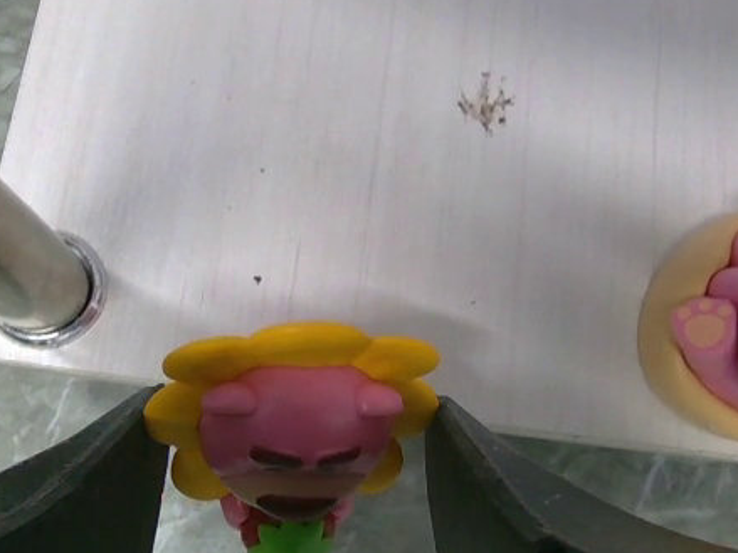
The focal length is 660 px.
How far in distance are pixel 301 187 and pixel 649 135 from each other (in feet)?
0.332

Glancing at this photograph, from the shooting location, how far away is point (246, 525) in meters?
0.133

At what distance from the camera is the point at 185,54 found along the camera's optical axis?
18.8 centimetres

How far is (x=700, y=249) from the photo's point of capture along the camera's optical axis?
174mm

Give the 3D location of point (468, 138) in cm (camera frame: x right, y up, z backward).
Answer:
(2.8, 3.8, -19.1)

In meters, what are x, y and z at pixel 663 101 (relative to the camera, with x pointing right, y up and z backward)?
(0.085, 0.050, -0.201)

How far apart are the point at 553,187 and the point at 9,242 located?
13.9 cm

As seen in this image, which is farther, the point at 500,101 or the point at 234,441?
the point at 500,101

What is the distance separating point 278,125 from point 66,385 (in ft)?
0.389

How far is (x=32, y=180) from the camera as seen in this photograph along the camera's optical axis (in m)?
0.173

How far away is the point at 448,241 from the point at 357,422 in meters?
0.080

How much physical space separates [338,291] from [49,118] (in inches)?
3.66

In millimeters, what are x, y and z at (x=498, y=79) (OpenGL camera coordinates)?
(37, 56, -197)

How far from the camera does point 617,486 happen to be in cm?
23.3

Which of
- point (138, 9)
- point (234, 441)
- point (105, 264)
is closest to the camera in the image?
point (234, 441)

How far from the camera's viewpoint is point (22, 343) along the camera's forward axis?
0.160m

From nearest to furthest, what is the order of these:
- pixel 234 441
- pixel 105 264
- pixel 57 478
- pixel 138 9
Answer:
pixel 57 478 → pixel 234 441 → pixel 105 264 → pixel 138 9

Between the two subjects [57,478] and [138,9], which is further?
[138,9]

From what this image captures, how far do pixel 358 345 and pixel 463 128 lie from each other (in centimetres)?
9.7

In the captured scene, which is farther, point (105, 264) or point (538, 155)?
point (538, 155)

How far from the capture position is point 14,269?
12.7 cm

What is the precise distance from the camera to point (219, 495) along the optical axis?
131mm

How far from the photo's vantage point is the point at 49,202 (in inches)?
6.77
